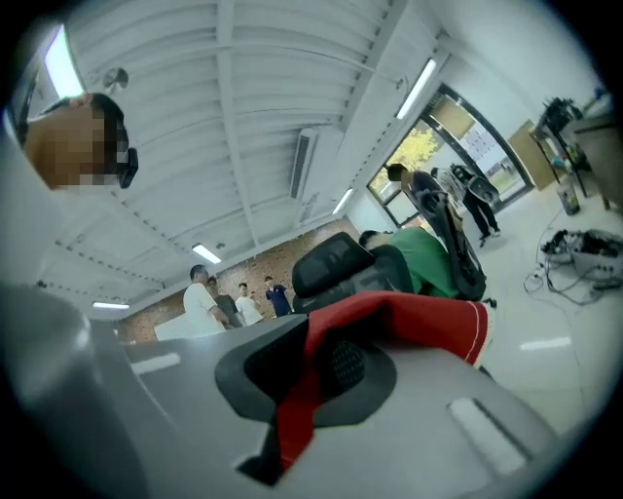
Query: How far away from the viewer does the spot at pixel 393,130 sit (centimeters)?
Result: 260.5 centimeters
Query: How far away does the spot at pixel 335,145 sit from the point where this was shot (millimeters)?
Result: 2163 millimeters
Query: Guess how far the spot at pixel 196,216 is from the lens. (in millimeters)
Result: 2172 millimeters
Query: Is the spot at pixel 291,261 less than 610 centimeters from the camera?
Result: yes
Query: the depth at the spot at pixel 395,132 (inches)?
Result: 102.3 inches
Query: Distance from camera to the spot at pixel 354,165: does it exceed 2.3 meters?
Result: yes
